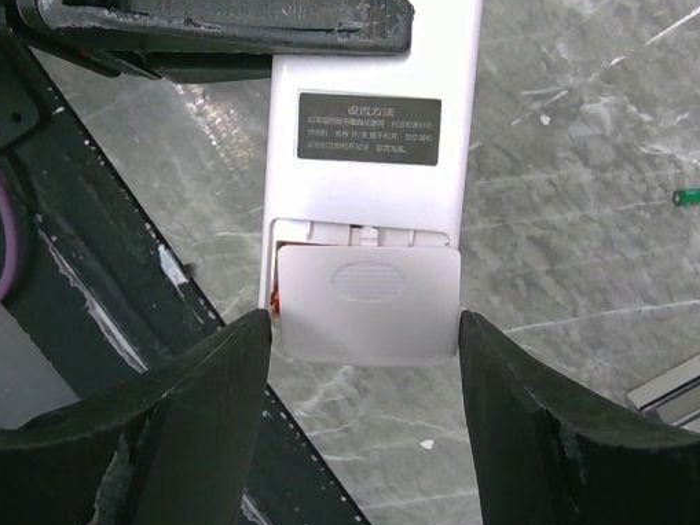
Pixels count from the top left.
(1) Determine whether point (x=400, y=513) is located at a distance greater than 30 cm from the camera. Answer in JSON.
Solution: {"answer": true}
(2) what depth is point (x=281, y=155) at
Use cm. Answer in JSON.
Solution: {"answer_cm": 14.4}
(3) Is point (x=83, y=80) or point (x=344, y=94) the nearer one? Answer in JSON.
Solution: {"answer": "point (x=344, y=94)"}
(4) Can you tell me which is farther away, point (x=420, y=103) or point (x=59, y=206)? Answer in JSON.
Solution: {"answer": "point (x=59, y=206)"}
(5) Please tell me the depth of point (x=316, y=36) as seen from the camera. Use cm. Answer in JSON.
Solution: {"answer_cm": 13.1}
